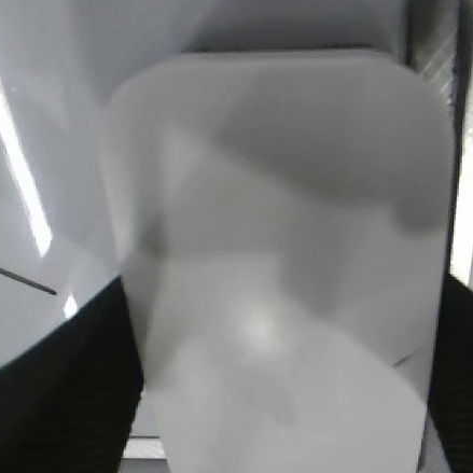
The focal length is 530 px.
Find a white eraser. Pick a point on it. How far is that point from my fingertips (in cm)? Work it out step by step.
Where the fingertips would meet: pixel (281, 305), depth ≈ 12.1 cm
White eraser: pixel (284, 204), depth ≈ 9.2 cm
Forward = object depth - fingertip depth = 9.2 - 12.1 = -2.9 cm
Right of the fingertips ≈ 0.1 cm
Down from the fingertips ≈ -2.4 cm
Distance = √(forward² + right² + down²) = √((-2.9)² + 0.1² + (-2.4)²) = 3.8 cm
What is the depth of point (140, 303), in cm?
10.3
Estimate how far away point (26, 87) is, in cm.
11.4
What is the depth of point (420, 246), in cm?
9.4
